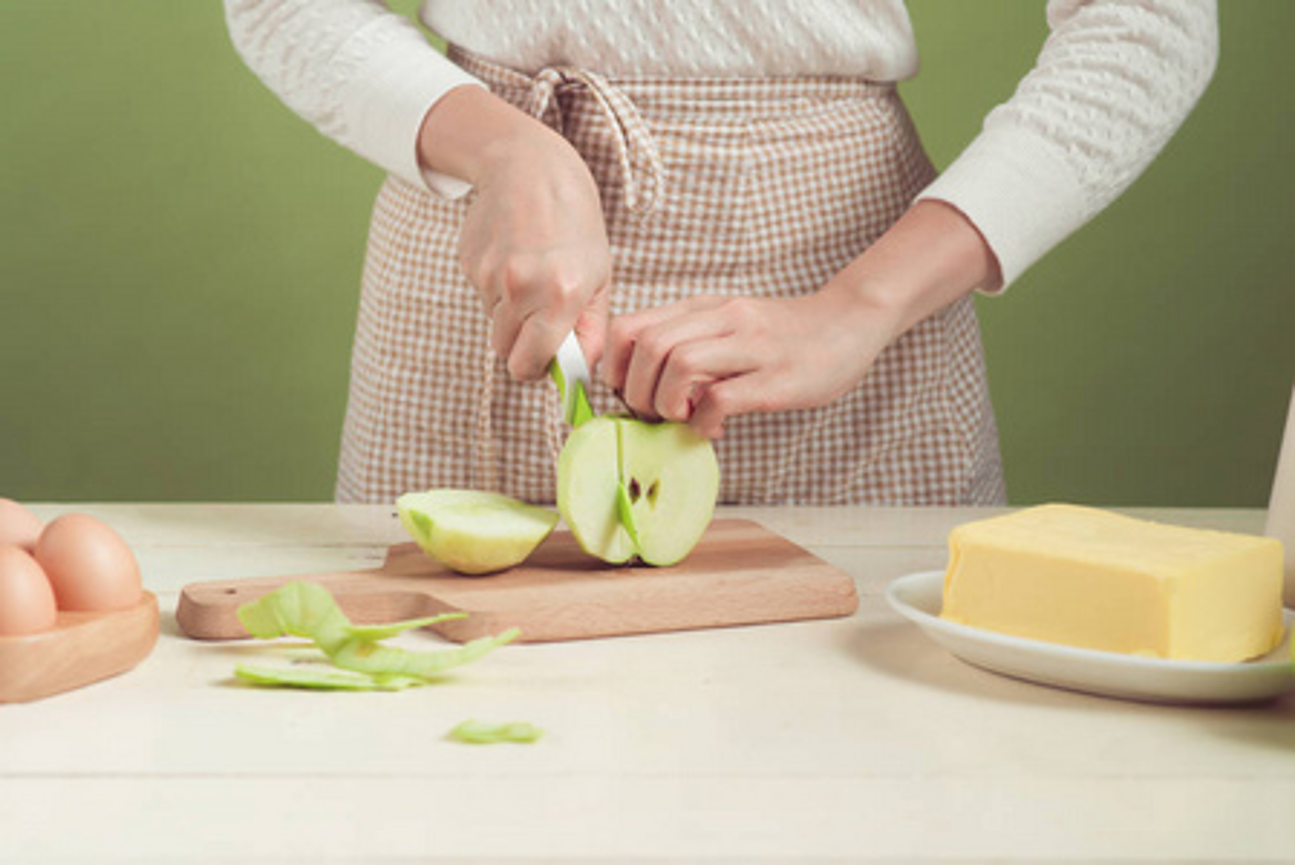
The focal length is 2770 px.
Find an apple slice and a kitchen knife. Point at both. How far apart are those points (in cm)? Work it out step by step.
Apple slice: at (474, 529), depth ~ 137.3 cm
Kitchen knife: at (572, 382), depth ~ 147.7 cm
Offset across the image ~ 8.8 cm
Depth offset = 147.7 - 137.3 = 10.4 cm
Total distance = sqrt(offset across the image**2 + depth offset**2) = sqrt(8.8**2 + 10.4**2) = 13.6 cm
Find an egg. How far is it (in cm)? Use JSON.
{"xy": [87, 563], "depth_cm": 123.1}
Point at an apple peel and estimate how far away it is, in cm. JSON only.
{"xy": [350, 644], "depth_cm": 125.9}
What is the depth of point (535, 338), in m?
1.477
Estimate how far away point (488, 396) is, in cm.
171.7
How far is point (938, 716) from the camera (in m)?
1.197
